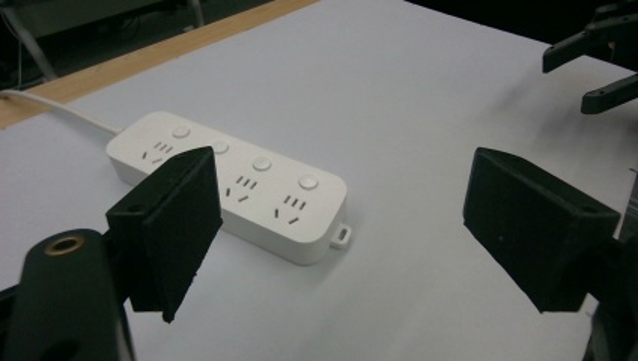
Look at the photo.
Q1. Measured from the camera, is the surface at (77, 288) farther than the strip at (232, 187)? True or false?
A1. False.

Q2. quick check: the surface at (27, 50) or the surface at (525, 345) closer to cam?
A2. surface at (525, 345)

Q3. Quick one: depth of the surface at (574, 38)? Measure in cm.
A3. 30.9

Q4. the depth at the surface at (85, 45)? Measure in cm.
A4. 168.3

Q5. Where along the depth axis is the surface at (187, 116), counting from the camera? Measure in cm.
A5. 35.4

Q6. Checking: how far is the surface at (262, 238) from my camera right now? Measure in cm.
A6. 23.7

